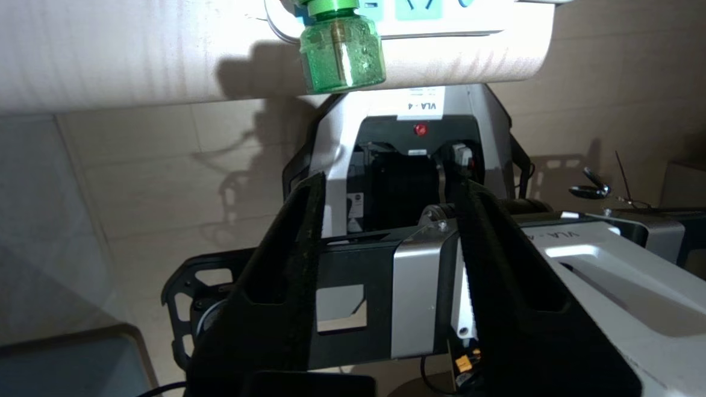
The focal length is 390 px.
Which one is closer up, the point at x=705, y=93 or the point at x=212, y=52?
the point at x=212, y=52
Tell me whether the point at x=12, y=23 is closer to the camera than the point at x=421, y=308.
yes
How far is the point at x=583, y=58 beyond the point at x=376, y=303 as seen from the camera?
651 millimeters
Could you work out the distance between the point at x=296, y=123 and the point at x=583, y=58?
817 millimeters
